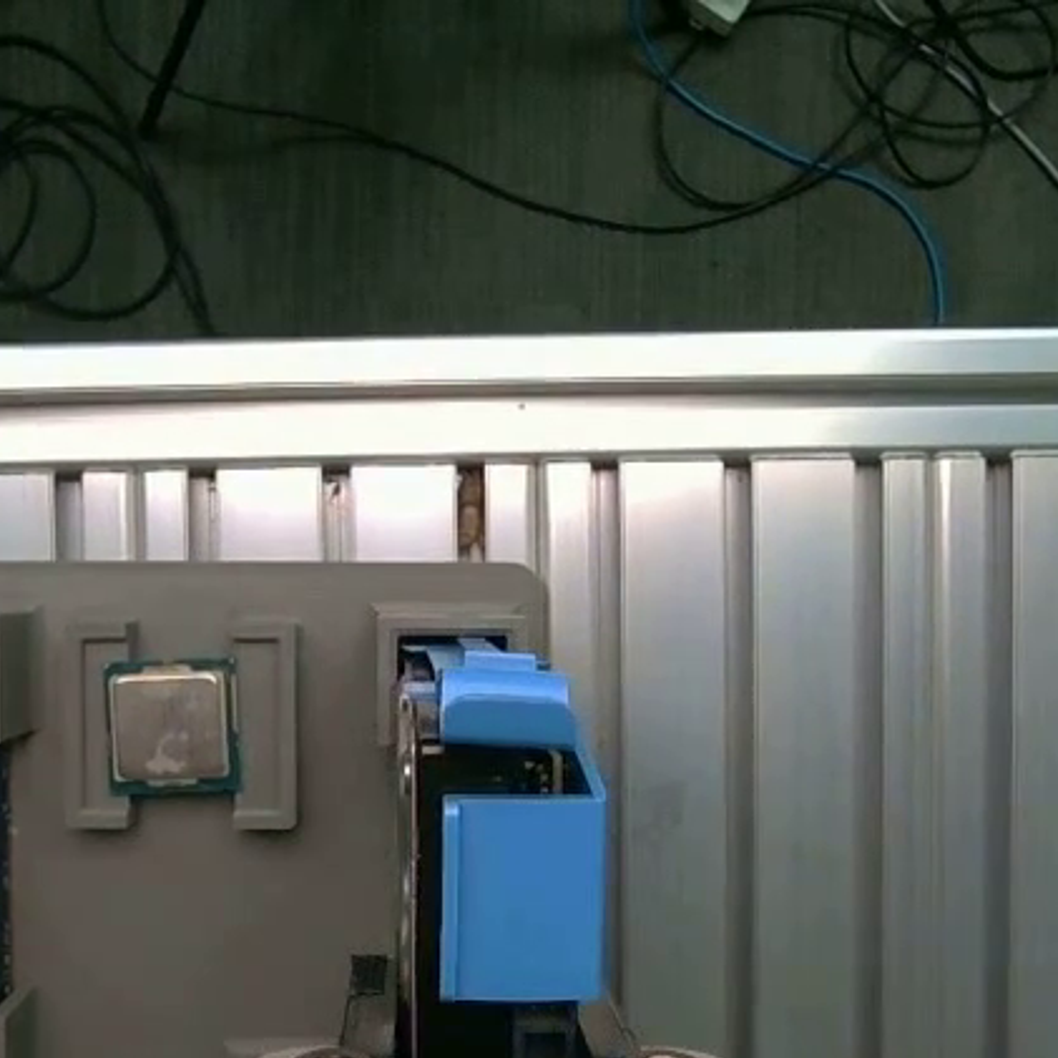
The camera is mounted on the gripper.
Prompt: How wide is the processor chip from the gripper's point of view?
Response: 0.034 m.

Prompt: In this picture, how far from the camera is the processor chip?
Response: 0.278 m.

